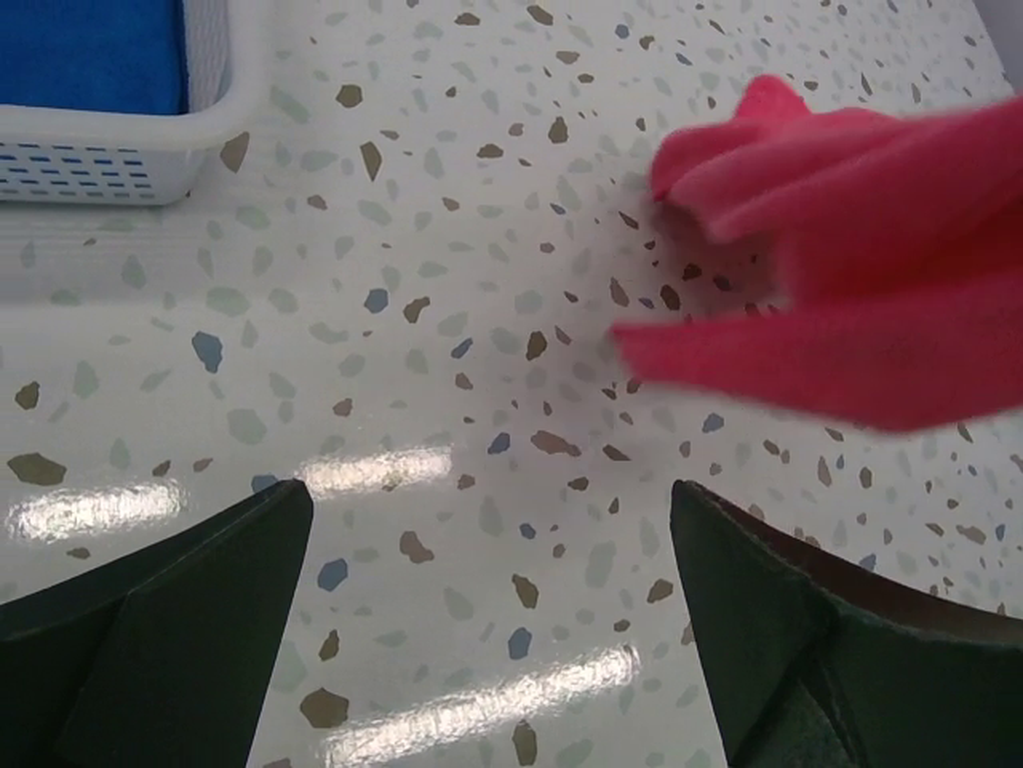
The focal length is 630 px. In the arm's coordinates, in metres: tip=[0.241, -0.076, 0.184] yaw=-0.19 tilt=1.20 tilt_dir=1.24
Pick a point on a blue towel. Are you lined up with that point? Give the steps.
Blue towel: at (72, 55)
Spot straight below the gripper: (376, 551)
Gap right in the picture ≈ -0.168 m
Gap up in the picture ≈ 0.225 m
Picture right, in the arm's axes = (cos(yaw), sin(yaw)) = (cos(-0.19), sin(-0.19)) = (0.982, -0.189)
Picture up, in the arm's axes = (-sin(yaw), cos(yaw)) = (0.189, 0.982)
Move = gap right · picture right + gap up · picture up = -0.168 · (0.982, -0.189) + 0.225 · (0.189, 0.982) = (-0.122, 0.253) m
Target = tip + move = (0.241, -0.076) + (-0.122, 0.253) = (0.119, 0.177) m
Distance to move = √((-0.122)² + 0.253²) = 0.281 m
Lined up (within 0.02 m)? 0.281 ≥ 0.02, so no
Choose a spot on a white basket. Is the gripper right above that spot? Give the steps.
White basket: at (87, 168)
Spot straight below the gripper: (376, 551)
Gap right in the picture ≈ -0.138 m
Gap up in the picture ≈ 0.142 m
Picture right, in the arm's axes = (cos(yaw), sin(yaw)) = (cos(-0.19), sin(-0.19)) = (0.982, -0.189)
Picture up, in the arm's axes = (-sin(yaw), cos(yaw)) = (0.189, 0.982)
Move = gap right · picture right + gap up · picture up = -0.138 · (0.982, -0.189) + 0.142 · (0.189, 0.982) = (-0.109, 0.166) m
Target = tip + move = (0.241, -0.076) + (-0.109, 0.166) = (0.132, 0.090) m
Distance to move = √((-0.109)² + 0.166²) = 0.199 m
Lined up (within 0.02 m)? 0.199 ≥ 0.02, so no
